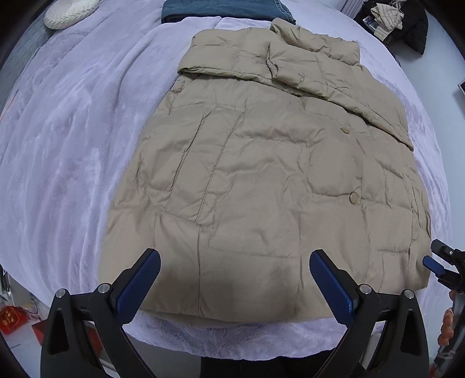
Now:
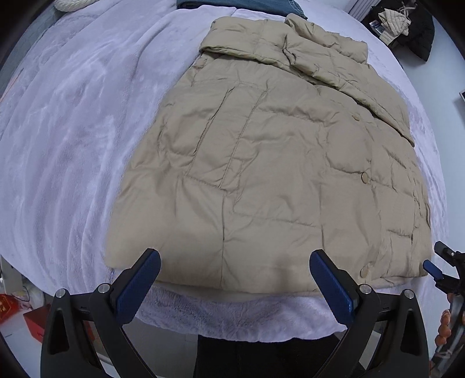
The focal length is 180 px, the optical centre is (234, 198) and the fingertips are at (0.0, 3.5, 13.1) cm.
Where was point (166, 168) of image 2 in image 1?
[146, 205]
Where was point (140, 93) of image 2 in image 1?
[122, 123]
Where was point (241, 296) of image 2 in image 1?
[220, 323]
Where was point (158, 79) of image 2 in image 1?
[138, 107]
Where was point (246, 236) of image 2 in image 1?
[221, 270]
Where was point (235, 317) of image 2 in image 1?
[215, 340]
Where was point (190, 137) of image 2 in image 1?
[166, 172]
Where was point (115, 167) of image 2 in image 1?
[102, 202]
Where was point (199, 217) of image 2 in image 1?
[176, 253]
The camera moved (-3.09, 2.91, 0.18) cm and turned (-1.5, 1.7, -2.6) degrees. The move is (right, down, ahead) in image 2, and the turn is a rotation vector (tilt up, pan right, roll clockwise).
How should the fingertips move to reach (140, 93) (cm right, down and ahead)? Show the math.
In image 1: (122, 123)
Lens distortion: too large to triangulate
Depth ≈ 20.4 cm
Right of the camera ≈ -13.7 cm
Down from the camera ≈ -15.4 cm
Offset = (right, down, depth) − fingertips = (-13.7, -15.4, 20.4) − (0.0, 3.5, 13.1) = (-13.7, -18.9, 7.3) cm
Is that point where the fingertips would close? no
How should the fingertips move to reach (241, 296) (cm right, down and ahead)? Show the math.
In image 1: (220, 323)
Lens distortion: too large to triangulate
Depth ≈ 14.6 cm
Right of the camera ≈ 0.7 cm
Down from the camera ≈ 8.9 cm
Offset = (right, down, depth) − fingertips = (0.7, 8.9, 14.6) − (0.0, 3.5, 13.1) = (0.7, 5.4, 1.5) cm
Is that point where the fingertips would close? no
